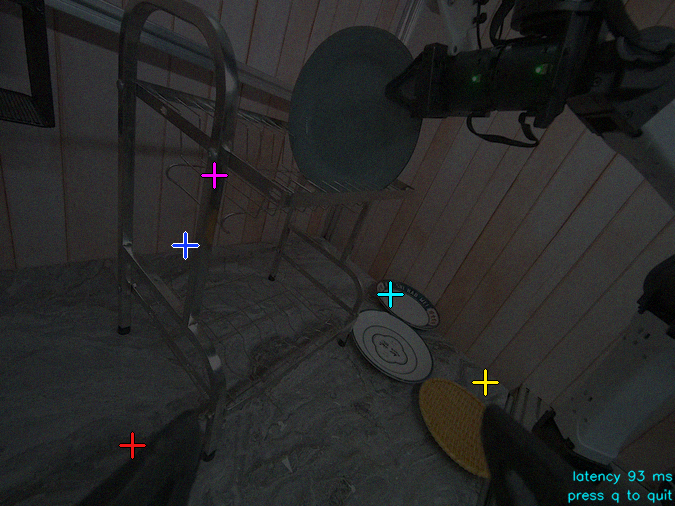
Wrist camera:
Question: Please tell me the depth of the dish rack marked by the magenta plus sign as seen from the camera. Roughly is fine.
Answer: 240 millimeters

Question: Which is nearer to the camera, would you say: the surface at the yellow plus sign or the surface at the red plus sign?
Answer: the surface at the red plus sign

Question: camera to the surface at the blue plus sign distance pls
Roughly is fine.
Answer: 682 millimeters

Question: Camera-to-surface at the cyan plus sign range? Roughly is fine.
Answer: 835 millimeters

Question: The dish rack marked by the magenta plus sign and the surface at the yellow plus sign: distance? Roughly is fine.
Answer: 722 millimeters

